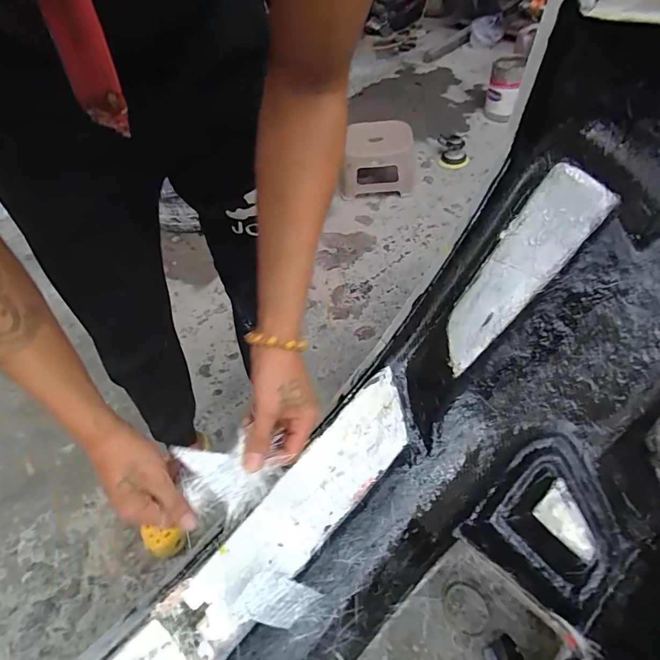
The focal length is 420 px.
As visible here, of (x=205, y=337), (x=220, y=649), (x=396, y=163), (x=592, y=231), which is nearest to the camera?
(x=220, y=649)

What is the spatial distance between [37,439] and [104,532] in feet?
1.089

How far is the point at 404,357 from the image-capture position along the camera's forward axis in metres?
0.776

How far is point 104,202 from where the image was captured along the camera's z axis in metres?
0.571

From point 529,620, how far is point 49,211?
1026 mm

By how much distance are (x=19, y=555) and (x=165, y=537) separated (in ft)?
1.145

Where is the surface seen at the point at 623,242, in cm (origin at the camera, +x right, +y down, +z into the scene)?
(43.3, -13.0, 61.5)

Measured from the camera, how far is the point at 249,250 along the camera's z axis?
61.8 cm

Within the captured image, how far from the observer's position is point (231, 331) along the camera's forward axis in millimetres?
1221

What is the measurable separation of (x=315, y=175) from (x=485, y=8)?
8.389 ft

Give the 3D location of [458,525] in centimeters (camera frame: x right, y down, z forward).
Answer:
(19.3, 29.3, 62.4)

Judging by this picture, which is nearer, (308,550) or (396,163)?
(308,550)

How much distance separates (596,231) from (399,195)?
97.7cm

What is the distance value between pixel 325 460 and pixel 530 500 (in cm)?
29.8

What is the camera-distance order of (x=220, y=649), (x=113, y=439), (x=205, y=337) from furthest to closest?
(x=205, y=337) > (x=220, y=649) > (x=113, y=439)

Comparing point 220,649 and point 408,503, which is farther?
point 408,503

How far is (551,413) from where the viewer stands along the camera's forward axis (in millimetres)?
671

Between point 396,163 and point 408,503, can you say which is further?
point 396,163

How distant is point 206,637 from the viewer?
0.538 m

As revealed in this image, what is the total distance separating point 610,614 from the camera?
0.560m

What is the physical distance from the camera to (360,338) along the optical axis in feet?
3.855

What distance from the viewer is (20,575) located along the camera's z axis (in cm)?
88.6

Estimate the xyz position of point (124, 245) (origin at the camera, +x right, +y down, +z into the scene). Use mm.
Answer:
(-302, -124, 610)
